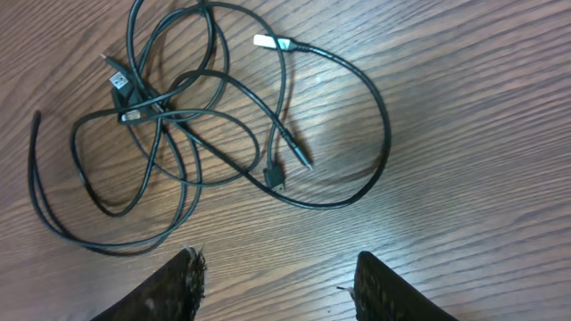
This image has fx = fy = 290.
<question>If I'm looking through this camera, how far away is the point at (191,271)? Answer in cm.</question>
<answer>roughly 8.0 centimetres</answer>
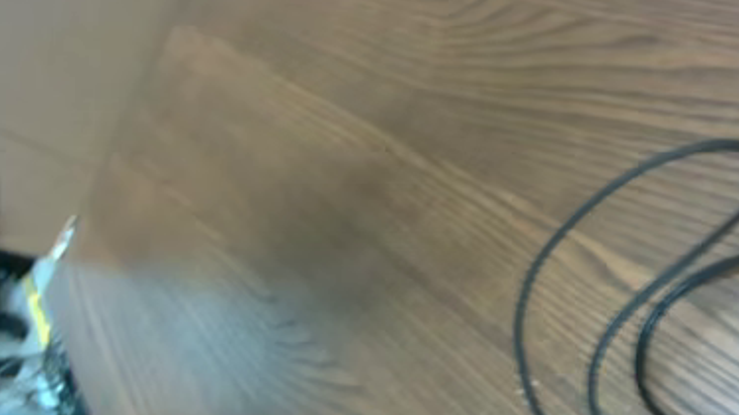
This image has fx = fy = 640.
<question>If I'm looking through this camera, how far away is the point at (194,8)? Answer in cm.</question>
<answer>roughly 84.1 centimetres</answer>
